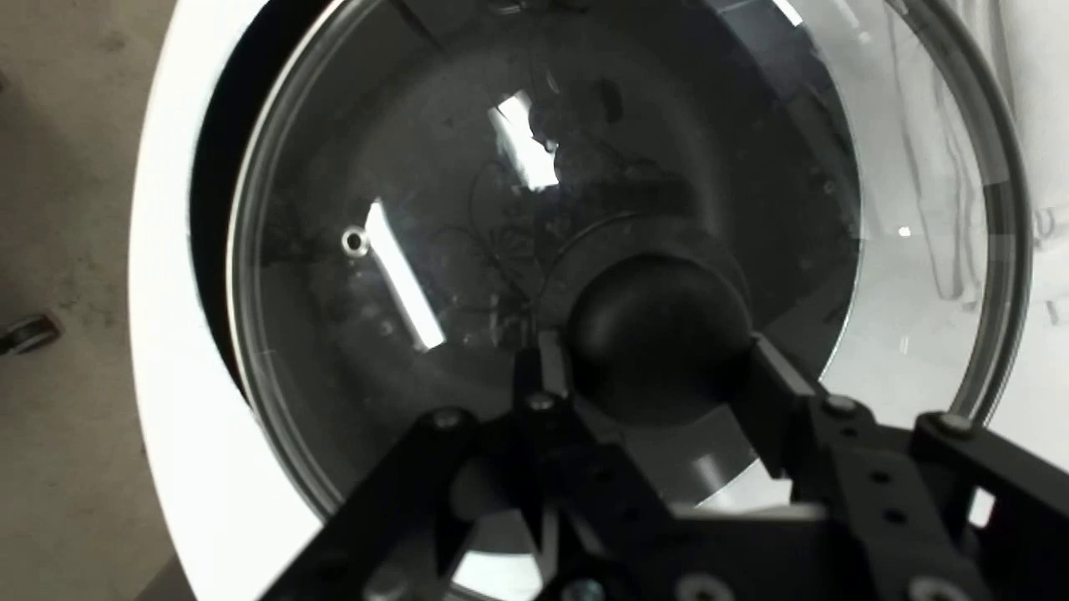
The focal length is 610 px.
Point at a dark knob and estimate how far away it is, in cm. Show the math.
Location: (659, 326)
Endpoints: (619, 420), (691, 261)
Span in pixels = √((691 − 619)² + (420 − 261)²) = 175 px
Physical span ≈ 4.4 cm
Depth = focal length × physical span ÷ span in pixels = 610 × 4.4 ÷ 175 = 15.3 cm
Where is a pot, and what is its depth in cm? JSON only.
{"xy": [208, 209], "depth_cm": 19.9}
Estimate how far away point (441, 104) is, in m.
0.204
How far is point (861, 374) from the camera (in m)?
0.357
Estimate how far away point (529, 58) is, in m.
0.204
